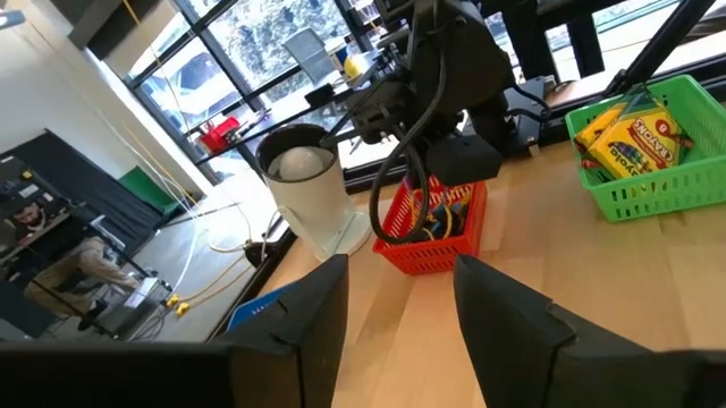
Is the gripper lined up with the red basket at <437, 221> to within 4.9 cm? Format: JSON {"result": false}
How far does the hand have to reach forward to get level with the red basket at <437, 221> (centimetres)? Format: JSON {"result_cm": 28.5}
